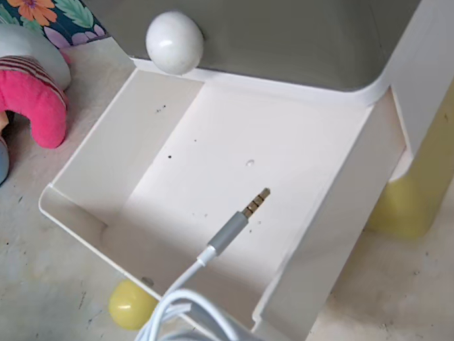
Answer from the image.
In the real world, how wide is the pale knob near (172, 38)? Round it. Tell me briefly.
I'd say 1 in.
